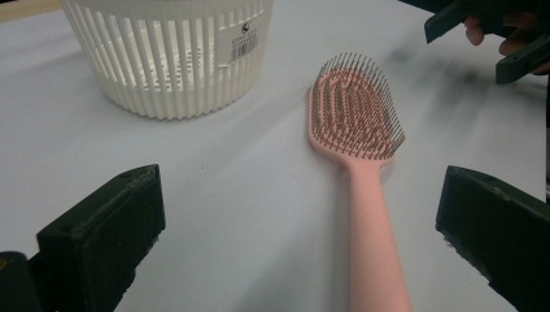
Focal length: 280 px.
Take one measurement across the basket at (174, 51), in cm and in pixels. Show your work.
True span ≈ 13.1 cm
Edge pixels: (88, 59), (262, 59)
Apparent span = 262 - 88 = 174 px
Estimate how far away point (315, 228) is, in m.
0.184
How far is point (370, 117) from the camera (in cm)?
25.0
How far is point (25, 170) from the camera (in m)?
0.180
